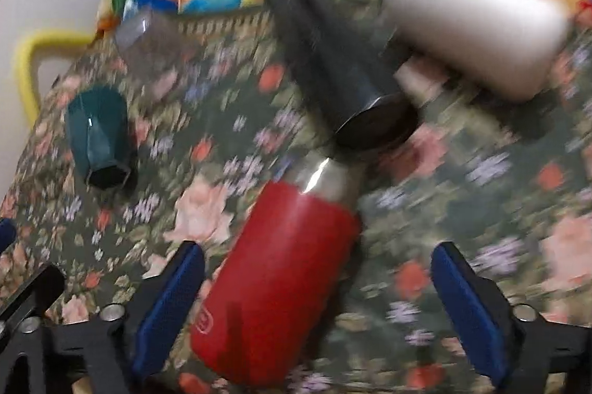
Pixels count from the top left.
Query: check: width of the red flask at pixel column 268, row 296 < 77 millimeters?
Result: yes
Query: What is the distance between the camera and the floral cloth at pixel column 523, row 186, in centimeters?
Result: 18.7 centimeters
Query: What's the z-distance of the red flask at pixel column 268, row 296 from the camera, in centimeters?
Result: 14.0 centimeters
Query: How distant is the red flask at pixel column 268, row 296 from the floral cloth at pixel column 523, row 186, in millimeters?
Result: 177 millimeters
